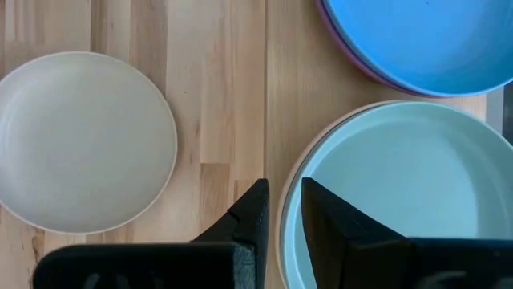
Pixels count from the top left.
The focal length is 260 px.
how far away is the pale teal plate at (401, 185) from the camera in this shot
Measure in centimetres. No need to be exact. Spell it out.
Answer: Twenty centimetres.
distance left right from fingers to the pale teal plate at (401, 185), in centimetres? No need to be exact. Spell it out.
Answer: Right by ten centimetres.
